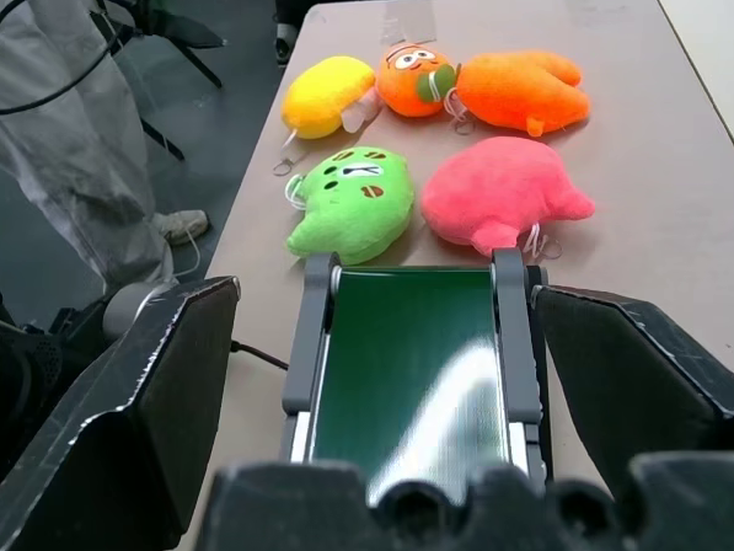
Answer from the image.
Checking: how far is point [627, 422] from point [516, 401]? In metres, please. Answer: approx 0.143 metres
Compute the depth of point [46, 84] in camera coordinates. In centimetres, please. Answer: Roughly 83.5 centimetres from the viewpoint.
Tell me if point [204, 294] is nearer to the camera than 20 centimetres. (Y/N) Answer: Y
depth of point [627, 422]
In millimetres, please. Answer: 74 millimetres from the camera.
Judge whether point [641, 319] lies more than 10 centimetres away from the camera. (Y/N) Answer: N
